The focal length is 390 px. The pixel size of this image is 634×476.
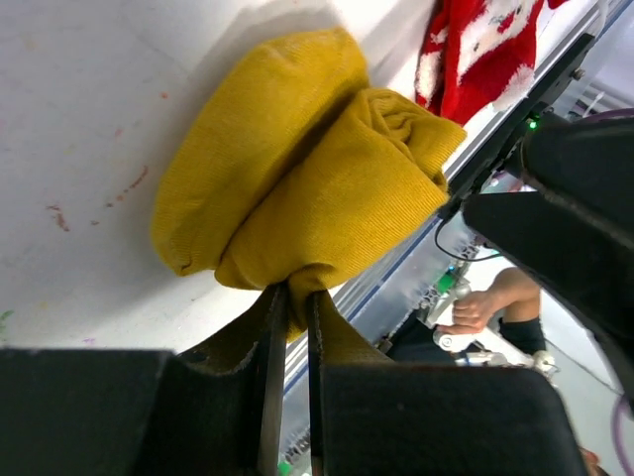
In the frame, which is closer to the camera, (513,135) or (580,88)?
(513,135)

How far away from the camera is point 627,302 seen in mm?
156

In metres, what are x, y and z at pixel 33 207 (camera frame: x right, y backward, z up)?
(-0.058, -0.078, 0.007)

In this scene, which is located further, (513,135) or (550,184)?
(513,135)

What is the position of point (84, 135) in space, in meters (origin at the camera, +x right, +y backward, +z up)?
(-0.046, -0.077, 0.021)

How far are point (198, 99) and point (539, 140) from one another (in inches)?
3.57

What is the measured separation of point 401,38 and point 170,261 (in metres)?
0.110

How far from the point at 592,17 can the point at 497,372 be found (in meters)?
0.408

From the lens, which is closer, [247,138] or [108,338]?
[247,138]

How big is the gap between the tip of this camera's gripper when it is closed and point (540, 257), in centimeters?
10.3

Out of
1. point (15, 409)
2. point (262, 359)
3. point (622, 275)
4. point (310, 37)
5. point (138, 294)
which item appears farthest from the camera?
point (622, 275)

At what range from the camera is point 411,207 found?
0.399ft

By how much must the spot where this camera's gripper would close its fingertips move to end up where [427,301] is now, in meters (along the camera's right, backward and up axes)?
(0.238, -0.655, -0.110)

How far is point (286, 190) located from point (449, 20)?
87 mm

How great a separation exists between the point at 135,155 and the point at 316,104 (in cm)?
5.2

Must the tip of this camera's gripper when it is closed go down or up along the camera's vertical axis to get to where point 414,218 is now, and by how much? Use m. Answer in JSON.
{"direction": "up", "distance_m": 0.025}

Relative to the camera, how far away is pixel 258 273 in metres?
0.128

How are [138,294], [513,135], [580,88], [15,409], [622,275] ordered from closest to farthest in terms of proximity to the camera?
1. [15,409]
2. [138,294]
3. [622,275]
4. [513,135]
5. [580,88]

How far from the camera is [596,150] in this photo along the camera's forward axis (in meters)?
0.102

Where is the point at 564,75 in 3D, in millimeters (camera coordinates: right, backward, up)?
(224, -346, 148)

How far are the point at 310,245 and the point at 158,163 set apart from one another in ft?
0.159

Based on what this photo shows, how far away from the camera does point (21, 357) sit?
33 mm

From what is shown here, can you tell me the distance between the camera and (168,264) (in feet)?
0.386

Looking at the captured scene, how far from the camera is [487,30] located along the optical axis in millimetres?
159

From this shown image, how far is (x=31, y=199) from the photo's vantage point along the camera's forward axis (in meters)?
0.077

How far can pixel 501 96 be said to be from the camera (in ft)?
0.627

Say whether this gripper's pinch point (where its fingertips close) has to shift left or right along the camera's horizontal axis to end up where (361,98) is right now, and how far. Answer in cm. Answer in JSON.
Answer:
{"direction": "right", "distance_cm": 2.0}
